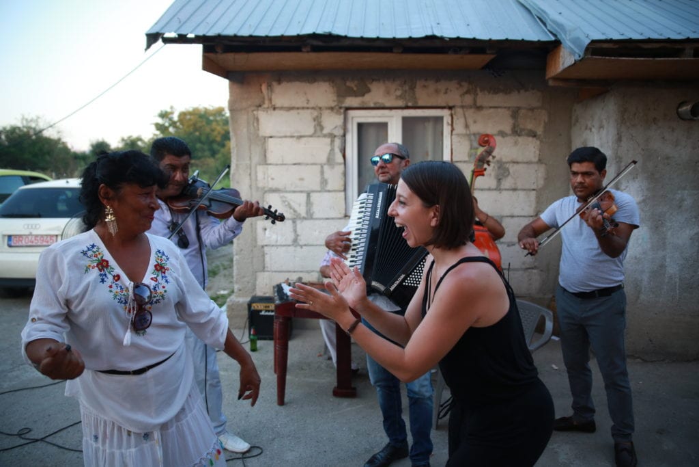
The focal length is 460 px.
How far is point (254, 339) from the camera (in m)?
4.91
